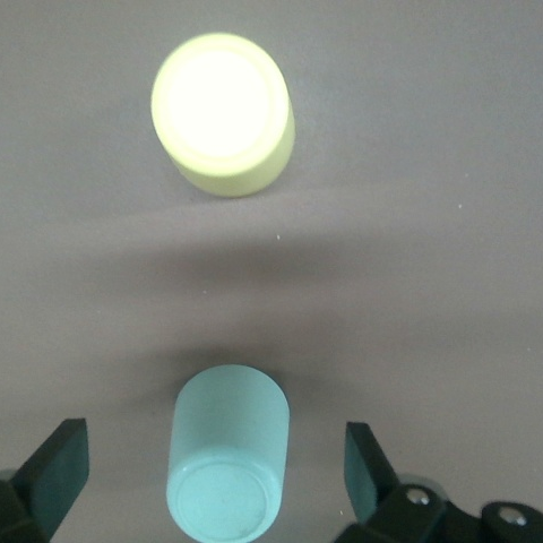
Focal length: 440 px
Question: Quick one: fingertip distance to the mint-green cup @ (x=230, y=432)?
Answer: 56 mm from the fingertips.

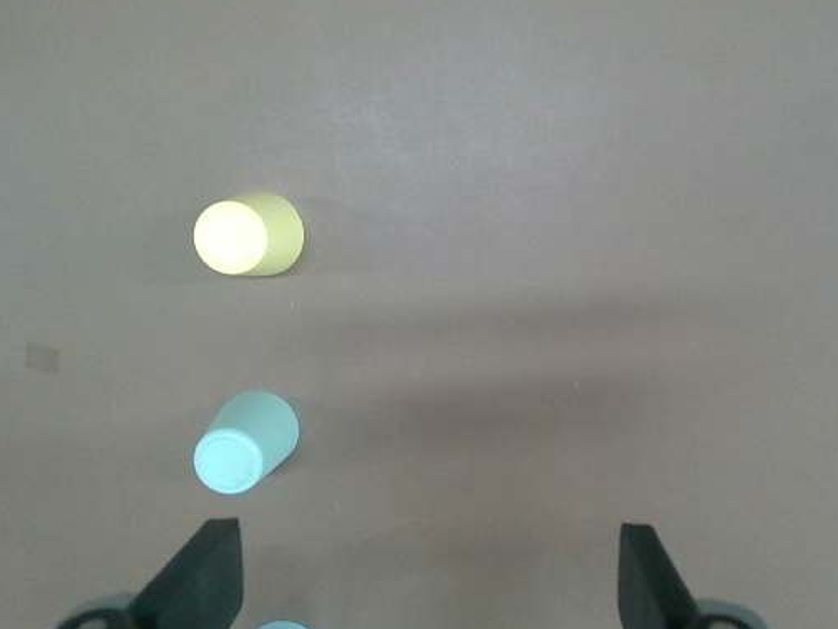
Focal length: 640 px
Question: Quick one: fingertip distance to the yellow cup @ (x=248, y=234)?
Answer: 387 mm from the fingertips.

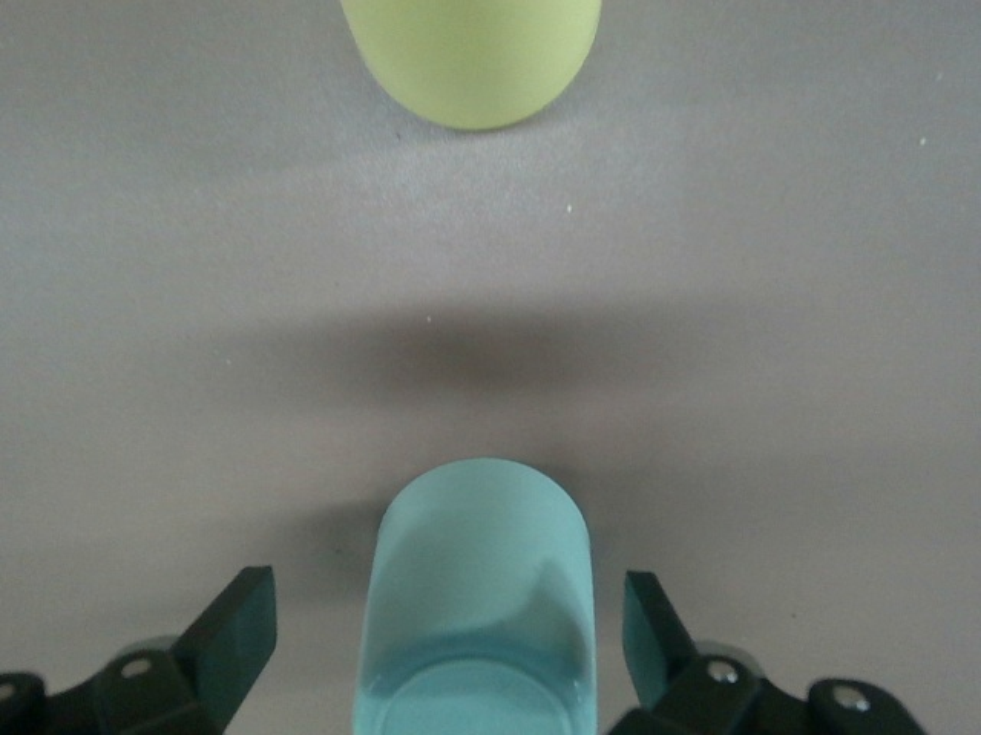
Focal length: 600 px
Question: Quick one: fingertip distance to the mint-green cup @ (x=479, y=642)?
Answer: 39 mm from the fingertips.

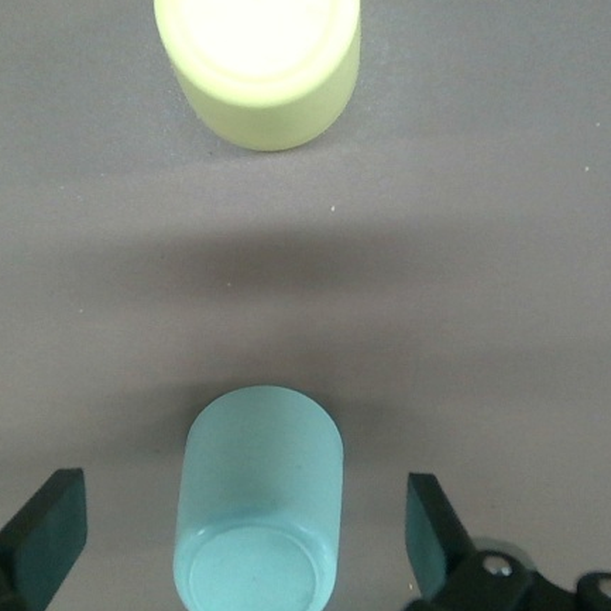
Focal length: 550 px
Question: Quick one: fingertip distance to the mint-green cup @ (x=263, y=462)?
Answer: 37 mm from the fingertips.

